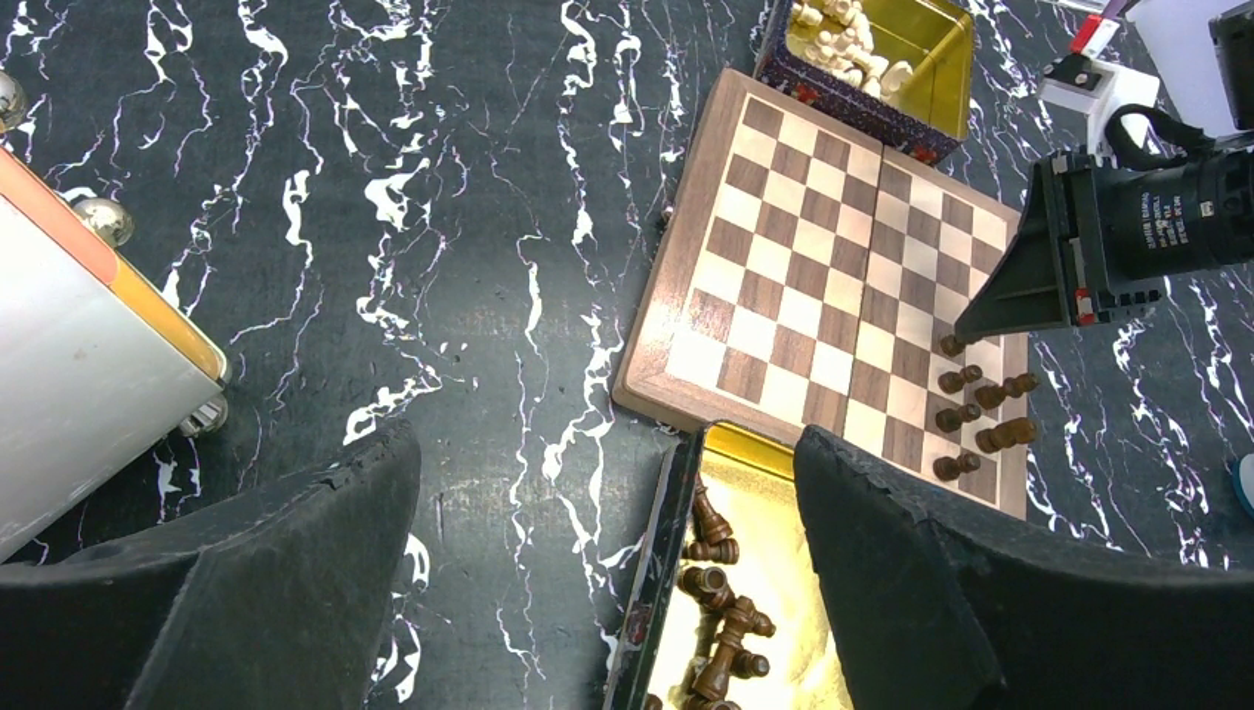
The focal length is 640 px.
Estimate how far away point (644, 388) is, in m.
0.373
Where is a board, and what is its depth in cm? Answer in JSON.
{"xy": [828, 255], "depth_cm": 45.2}
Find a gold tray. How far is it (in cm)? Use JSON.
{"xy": [746, 462], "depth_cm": 39.2}
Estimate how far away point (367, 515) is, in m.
0.117
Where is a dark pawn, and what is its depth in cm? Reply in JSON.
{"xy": [951, 466], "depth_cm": 40.6}
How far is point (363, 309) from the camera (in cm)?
36.7
